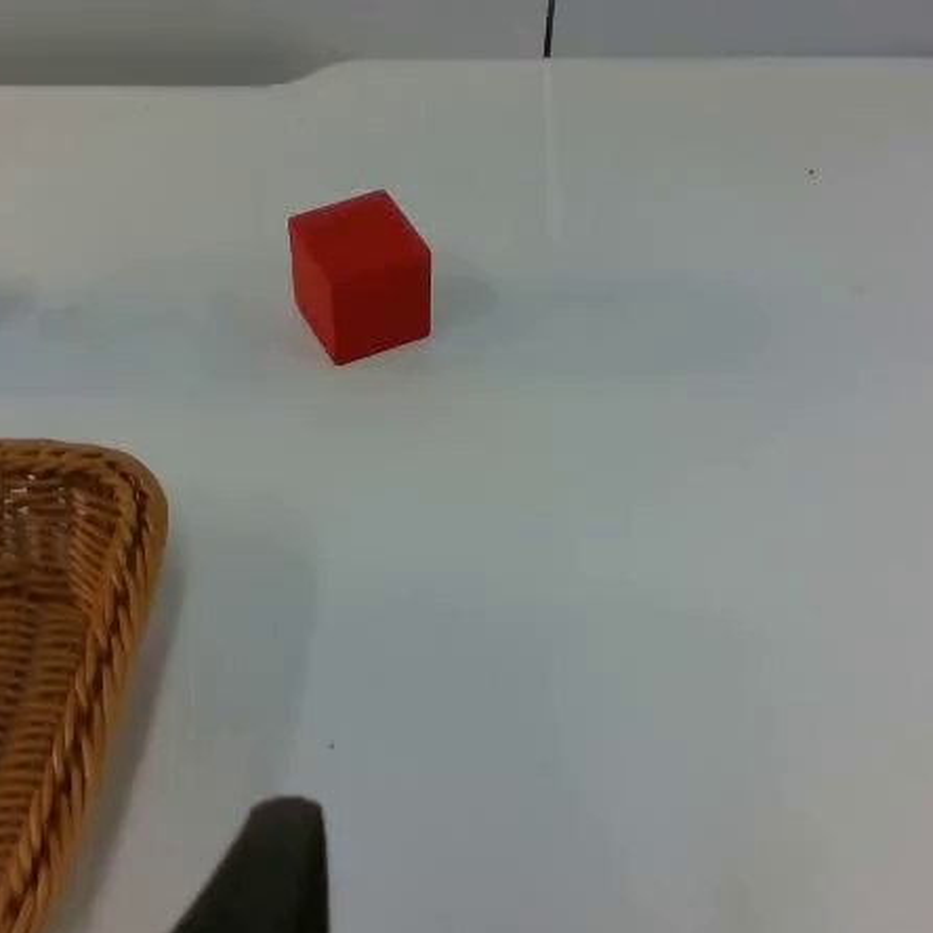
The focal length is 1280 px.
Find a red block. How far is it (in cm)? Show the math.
Position in the image: (358, 257)
Opposite edges: (338, 201), (386, 349)
Apparent size = sqrt((386 - 338)^2 + (349 - 201)^2) = 156 px
Physical size ≈ 6.8 cm
Distance from the camera = focal length * physical size / apparent size = 1280 * 6.8 / 156 = 55.8 cm
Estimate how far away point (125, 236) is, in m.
0.637
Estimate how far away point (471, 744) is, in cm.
44.9
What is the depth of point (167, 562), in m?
0.502
